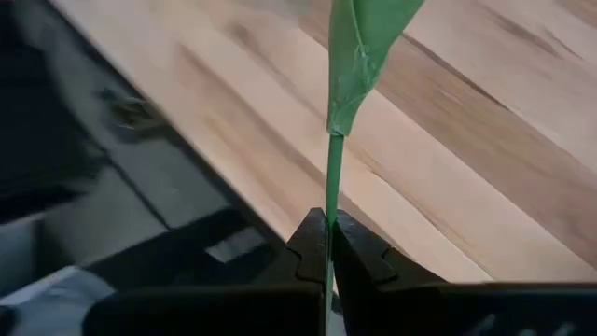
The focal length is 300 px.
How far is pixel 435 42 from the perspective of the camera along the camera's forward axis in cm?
20.1

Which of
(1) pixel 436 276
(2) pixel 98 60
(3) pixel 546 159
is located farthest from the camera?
(2) pixel 98 60

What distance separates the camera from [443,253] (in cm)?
23.7

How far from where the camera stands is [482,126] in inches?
7.87

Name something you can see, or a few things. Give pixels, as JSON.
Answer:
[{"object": "stem", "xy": [333, 182]}]

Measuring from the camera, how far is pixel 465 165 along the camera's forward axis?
0.212 meters

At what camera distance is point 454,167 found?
216mm

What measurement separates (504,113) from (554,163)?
43 mm

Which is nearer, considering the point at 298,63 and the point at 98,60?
the point at 298,63

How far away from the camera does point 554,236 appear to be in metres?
0.196

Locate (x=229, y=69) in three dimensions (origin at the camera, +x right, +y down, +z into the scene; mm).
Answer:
(-74, -97, 297)

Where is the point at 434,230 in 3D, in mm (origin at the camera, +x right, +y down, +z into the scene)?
(102, 49, 236)

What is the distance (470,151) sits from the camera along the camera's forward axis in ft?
0.682

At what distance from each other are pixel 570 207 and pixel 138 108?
40.9cm

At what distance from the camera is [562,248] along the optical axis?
195mm

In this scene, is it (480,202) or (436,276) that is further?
(480,202)

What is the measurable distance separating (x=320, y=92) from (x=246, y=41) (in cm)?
8.9

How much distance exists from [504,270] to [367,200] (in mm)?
111
